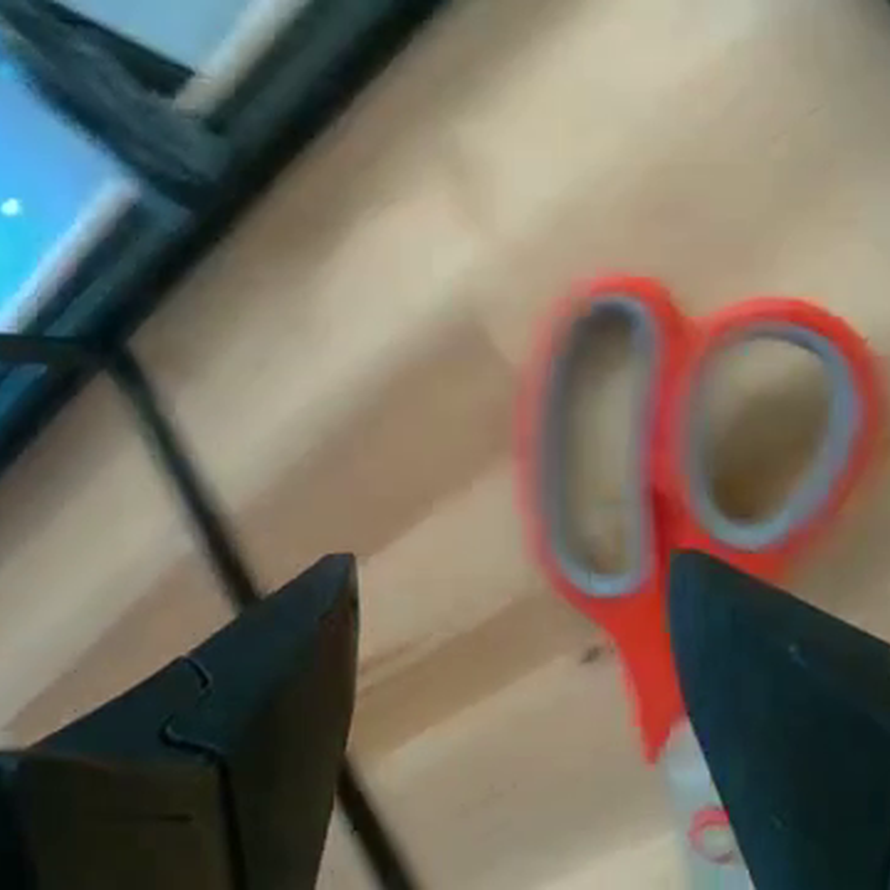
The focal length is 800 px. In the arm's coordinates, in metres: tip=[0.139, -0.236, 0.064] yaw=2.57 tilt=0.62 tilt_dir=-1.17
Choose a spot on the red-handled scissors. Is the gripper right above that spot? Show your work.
Red-handled scissors: pixel (693, 458)
Spot straight below the gripper: (663, 530)
Error right in the picture ≈ 0.006 m
Error up in the picture ≈ 0.015 m
Picture right, in the arm's axes = (cos(yaw), sin(yaw)) = (cos(2.57), sin(2.57)) = (-0.841, 0.541)
Picture up, in the arm's axes = (-sin(yaw), cos(yaw)) = (-0.541, -0.841)
Move = error right * picture right + error up * picture up = 0.006 * (-0.841, 0.541) + 0.015 * (-0.541, -0.841) = (-0.013, -0.009) m
New position = tip + move = (0.139, -0.236) + (-0.013, -0.009) = (0.126, -0.245) m
Length of the move = sqrt((-0.013)^2 + (-0.009)^2) = 0.016 m
Lined up (within 0.02 m)? 0.016 < 0.02, so yes
